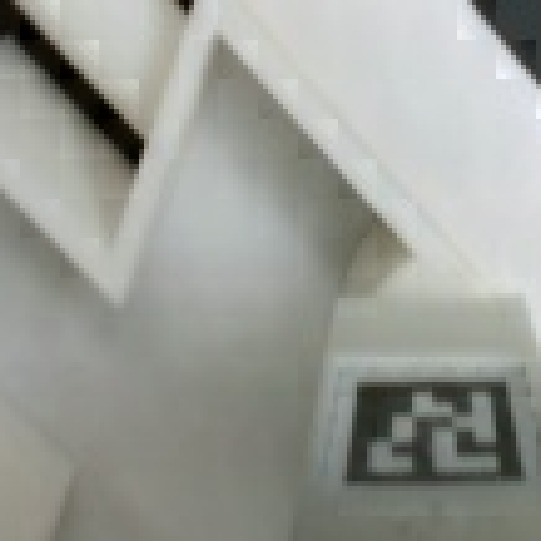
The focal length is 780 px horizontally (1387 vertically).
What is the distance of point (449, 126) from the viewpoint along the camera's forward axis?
127 millimetres

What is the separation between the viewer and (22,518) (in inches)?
6.11

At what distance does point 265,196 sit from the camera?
15.9 centimetres

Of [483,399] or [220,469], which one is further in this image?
[220,469]

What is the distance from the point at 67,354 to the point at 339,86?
71 mm

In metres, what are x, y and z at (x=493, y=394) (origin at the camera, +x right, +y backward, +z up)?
(0.027, -0.093, -0.009)

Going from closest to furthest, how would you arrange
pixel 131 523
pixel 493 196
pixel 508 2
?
pixel 493 196 → pixel 508 2 → pixel 131 523

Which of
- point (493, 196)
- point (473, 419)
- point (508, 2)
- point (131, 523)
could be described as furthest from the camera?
point (131, 523)

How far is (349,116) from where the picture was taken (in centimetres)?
12.8

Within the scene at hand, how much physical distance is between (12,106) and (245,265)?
45 mm

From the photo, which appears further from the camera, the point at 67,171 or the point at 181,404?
the point at 181,404

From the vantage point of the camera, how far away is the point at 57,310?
0.17 metres

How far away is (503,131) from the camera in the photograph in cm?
12.6

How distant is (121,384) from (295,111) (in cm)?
5.9

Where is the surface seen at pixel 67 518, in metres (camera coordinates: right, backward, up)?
(-0.043, -0.174, -0.030)

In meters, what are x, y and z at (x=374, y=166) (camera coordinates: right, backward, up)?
(0.017, -0.130, 0.010)

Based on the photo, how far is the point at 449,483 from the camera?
8.2 centimetres

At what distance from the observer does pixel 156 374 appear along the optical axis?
0.549ft

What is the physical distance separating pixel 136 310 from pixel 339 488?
90 mm

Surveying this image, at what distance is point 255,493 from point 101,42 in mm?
62

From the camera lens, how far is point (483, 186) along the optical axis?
128 millimetres

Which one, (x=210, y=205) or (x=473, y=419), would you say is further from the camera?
(x=210, y=205)

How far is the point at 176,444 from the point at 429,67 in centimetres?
7.4
